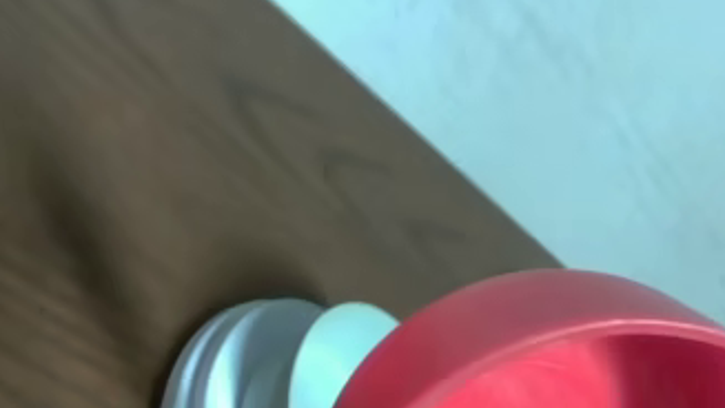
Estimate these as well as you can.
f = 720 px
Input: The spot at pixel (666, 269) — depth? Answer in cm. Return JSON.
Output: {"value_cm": 83.3}
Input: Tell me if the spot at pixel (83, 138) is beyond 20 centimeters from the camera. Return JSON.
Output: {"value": true}
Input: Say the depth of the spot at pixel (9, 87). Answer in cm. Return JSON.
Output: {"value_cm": 34.2}
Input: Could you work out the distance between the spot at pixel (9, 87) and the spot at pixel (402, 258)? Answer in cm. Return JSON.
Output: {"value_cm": 31.9}
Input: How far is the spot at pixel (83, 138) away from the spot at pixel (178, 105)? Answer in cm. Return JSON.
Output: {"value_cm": 7.6}
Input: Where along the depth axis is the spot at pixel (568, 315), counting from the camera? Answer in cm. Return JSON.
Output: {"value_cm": 8.7}
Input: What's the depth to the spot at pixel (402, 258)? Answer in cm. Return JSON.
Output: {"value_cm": 56.8}
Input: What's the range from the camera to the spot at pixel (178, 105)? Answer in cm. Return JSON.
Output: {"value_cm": 42.9}
